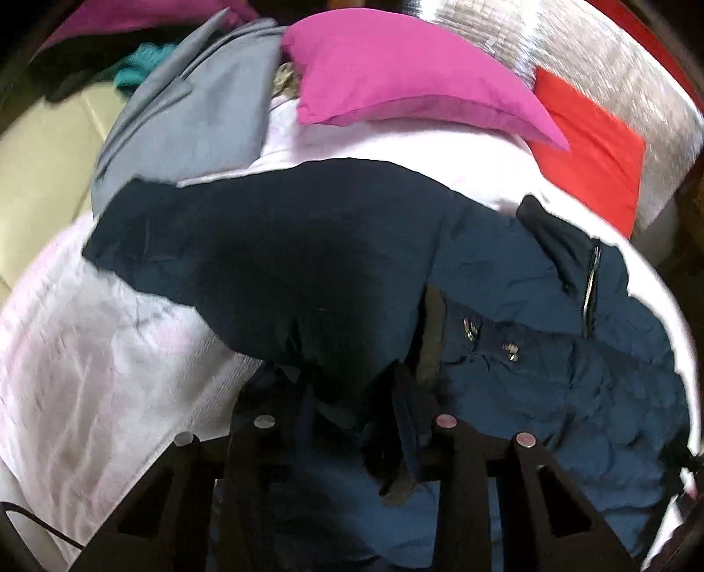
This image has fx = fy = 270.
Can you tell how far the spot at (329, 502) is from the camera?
10.8 centimetres

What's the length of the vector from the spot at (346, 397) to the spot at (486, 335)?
10.8 centimetres

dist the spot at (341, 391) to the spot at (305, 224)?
9.3 centimetres

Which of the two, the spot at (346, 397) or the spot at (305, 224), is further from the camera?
the spot at (305, 224)

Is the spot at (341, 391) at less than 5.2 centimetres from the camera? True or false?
false

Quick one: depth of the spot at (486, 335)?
16.5 centimetres

